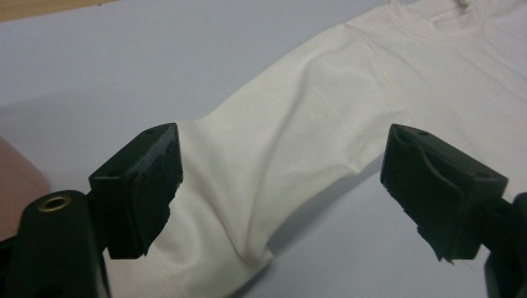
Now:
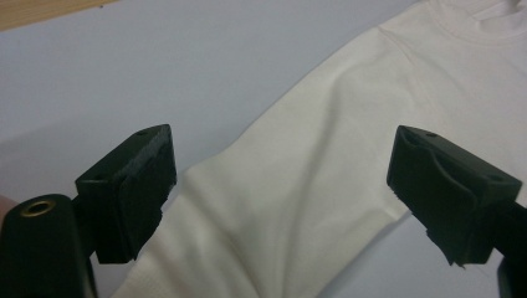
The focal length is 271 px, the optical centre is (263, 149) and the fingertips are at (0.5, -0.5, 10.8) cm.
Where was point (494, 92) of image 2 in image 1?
[447, 77]
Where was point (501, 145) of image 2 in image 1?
[453, 117]
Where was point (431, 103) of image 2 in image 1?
[391, 83]
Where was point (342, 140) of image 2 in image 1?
[309, 109]
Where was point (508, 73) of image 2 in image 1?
[459, 62]
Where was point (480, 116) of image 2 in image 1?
[435, 94]
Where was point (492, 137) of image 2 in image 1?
[446, 110]
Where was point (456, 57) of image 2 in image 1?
[413, 49]
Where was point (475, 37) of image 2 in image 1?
[430, 35]
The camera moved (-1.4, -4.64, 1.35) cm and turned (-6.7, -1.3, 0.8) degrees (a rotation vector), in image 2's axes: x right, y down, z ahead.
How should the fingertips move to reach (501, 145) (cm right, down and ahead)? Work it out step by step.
Match in image 1: (453, 117)
Lens distortion: small
Without the rotation = (453, 117) rotated by (6.7, 1.3, -0.8) degrees = (466, 81)
Shift in y = 81 - 145 = -64 px
Pixels from centre = 81 - 149 = -68 px
Depth = (focal length * move down - pixels from centre * move ahead) / shift = (271 * (-4.64) - (-68) * 1.35) / (-64) = (-1257.44 - (-91.8)) / (-64) = -1165.64 / (-64) = 18.2 cm
Right of the camera ≈ 16.2 cm
Down from the camera ≈ -0.2 cm
Offset = (right, down, depth) - fingertips = (16.2, -0.2, 18.2) - (0.5, -0.5, 10.8) = (15.7, 0.3, 7.4) cm
Would closing now pinch that exact spot? no
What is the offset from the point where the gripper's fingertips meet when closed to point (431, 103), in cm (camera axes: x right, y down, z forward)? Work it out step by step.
Match in image 1: (391, 83)
Lens distortion: small
Without the rotation = (391, 83) rotated by (6.7, 1.3, -0.8) degrees = (402, 45)
Shift in y = 45 - 103 = -58 px
Pixels from centre = 45 - 149 = -104 px
Depth = (focal length * move down - pixels from centre * move ahead) / shift = (271 * (-4.64) - (-104) * 1.35) / (-58) = (-1257.44 - (-140.4)) / (-58) = -1117.04 / (-58) = 19.3 cm
Right of the camera = (x - centre x) * depth / focal length = (431 - 263) * 19.3 / 271 = 12.0 cm
Down from the camera = (y - centre y) * depth / focal length = (103 - 149) * 19.3 / 271 = -3.3 cm
Offset = (right, down, depth) - fingertips = (12.0, -3.3, 19.3) - (0.5, -0.5, 10.8) = (11.5, -2.8, 8.5) cm
Would closing now pinch that exact spot? no
